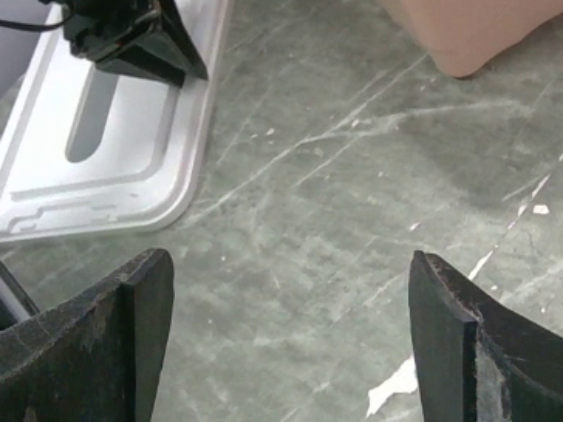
Please tell me the depth of the point at 297,269 as seen from the camera. 432 mm
What's the 3D distance the point at 28,108 to the point at 297,269? 331 mm
I'm trying to tell which is farther from the camera, the point at 28,108 or the point at 381,232. the point at 28,108
